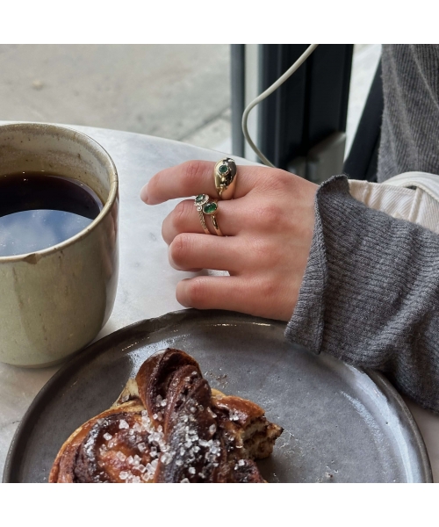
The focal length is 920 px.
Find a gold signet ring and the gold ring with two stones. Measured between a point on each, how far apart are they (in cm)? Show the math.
Gold signet ring: at (225, 177), depth ~ 48.7 cm
Gold ring with two stones: at (207, 211), depth ~ 48.5 cm
Difference in the image plane ~ 2.0 cm
Depth difference = 48.7 - 48.5 = 0.2 cm
Total distance = sqrt(difference in the image plane**2 + depth difference**2) = sqrt(2.0**2 + 0.2**2) = 2.0 cm
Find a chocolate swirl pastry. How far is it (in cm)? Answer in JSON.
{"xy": [169, 432], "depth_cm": 37.7}
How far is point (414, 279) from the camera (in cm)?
45.1
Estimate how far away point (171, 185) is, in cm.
48.9
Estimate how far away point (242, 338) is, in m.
0.448
